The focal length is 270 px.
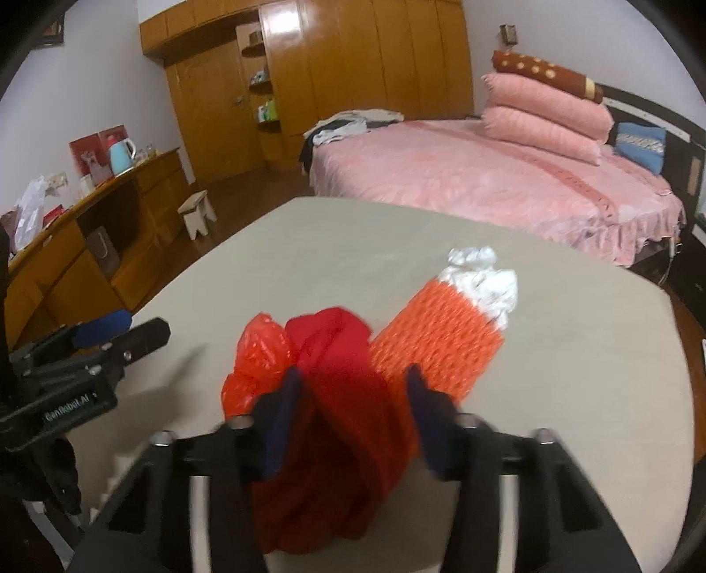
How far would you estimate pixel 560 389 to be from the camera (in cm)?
13.1

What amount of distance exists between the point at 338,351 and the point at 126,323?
0.594ft

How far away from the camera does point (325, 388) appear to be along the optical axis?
108mm

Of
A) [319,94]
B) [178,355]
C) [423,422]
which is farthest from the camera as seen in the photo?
[319,94]

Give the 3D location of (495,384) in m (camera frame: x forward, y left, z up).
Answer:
(0.146, -0.088, -0.052)

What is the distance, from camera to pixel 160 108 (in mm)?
1993

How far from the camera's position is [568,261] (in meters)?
0.22

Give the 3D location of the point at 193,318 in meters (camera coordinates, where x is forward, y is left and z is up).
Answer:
(0.232, 0.156, -0.018)

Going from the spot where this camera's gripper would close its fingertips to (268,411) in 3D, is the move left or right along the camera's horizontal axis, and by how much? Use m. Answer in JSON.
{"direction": "left", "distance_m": 0.029}

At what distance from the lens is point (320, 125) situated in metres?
1.37

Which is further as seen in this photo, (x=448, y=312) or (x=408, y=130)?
(x=408, y=130)

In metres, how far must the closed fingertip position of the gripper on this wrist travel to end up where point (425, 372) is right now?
0.04

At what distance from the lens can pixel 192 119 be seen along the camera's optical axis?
239.4 centimetres

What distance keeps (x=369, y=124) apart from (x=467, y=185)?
1.18 metres

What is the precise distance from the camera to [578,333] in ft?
0.52

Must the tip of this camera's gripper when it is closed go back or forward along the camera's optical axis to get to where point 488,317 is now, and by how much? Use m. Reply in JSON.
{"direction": "forward", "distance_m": 0.027}

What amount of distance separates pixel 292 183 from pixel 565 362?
2.57 m

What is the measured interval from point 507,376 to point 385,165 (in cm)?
64.5

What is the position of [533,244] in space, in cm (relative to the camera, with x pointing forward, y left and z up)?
(24.9, -20.1, 6.3)

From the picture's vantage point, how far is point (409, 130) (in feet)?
3.82

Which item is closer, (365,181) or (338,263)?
(338,263)

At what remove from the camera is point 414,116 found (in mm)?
2576

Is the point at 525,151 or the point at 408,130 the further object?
the point at 408,130

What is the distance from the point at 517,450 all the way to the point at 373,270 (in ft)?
0.66

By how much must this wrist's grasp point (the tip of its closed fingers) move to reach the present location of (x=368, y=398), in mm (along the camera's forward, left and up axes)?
(-15, -5, -7)

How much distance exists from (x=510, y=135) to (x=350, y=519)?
1329 millimetres

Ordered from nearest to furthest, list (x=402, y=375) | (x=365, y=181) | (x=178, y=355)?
(x=402, y=375), (x=178, y=355), (x=365, y=181)
